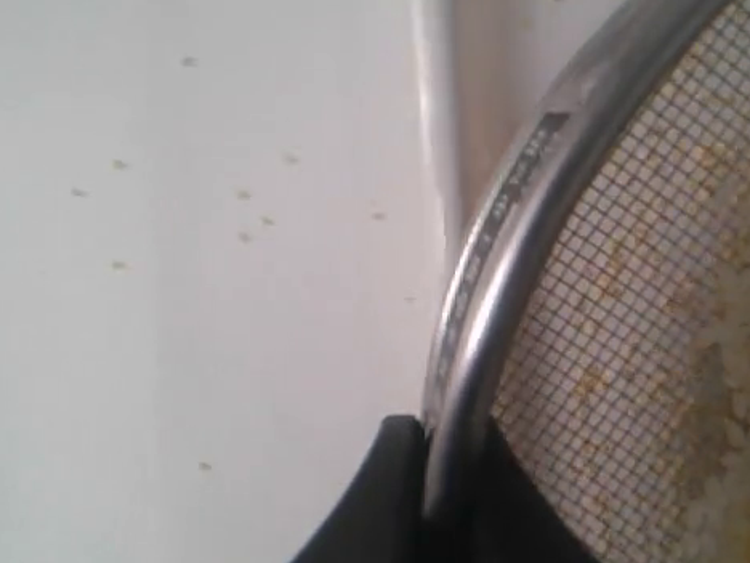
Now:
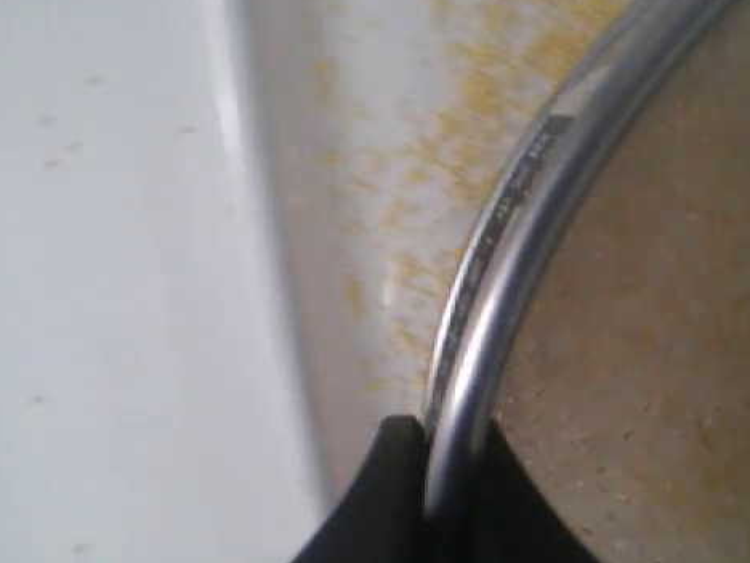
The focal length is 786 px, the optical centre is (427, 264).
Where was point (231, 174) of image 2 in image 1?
[424, 254]
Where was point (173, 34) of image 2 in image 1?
[384, 108]
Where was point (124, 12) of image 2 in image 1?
[338, 81]
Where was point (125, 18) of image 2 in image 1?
[339, 87]
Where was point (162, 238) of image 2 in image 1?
[345, 311]
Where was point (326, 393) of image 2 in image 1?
hidden
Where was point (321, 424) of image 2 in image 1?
hidden
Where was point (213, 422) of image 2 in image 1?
hidden
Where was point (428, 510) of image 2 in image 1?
on the gripper
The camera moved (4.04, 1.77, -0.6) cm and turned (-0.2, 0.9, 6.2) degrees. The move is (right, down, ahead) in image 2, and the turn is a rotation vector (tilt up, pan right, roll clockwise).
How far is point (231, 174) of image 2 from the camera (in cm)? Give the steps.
Match in image 1: (424, 254)
Lens distortion: small
Without the rotation = (424, 254) rotated by (0.2, -0.9, -6.2) degrees = (410, 252)
Shift in x = 410 - 231 = 179 px
Pixels from centre = 410 - 427 = -17 px
Depth = (focal length × move right - pixels from centre × move ahead) / shift = (786 × 4.04 - (-17) × (-0.6)) / 179 = (3175.44 - 10.2) / 179 = 3165.24 / 179 = 17.7 cm
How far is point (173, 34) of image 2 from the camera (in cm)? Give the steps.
Match in image 1: (384, 108)
Lens distortion: small
Without the rotation = (384, 108) rotated by (0.2, -0.9, -6.2) degrees = (355, 111)
Shift in x = 355 - 173 = 182 px
Pixels from centre = 355 - 427 = -72 px
Depth = (focal length × move right - pixels from centre × move ahead) / shift = (786 × 4.04 - (-72) × (-0.6)) / 182 = (3175.44 - 43.2) / 182 = 3132.24 / 182 = 17.2 cm
